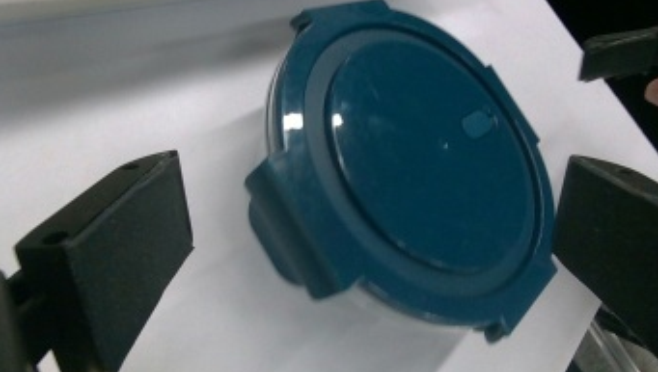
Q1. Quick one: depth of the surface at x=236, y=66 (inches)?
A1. Approx. 9.0 inches.

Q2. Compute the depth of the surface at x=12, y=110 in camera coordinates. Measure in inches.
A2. Approx. 6.6 inches.

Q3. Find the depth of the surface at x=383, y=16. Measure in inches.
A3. Approx. 7.6 inches.

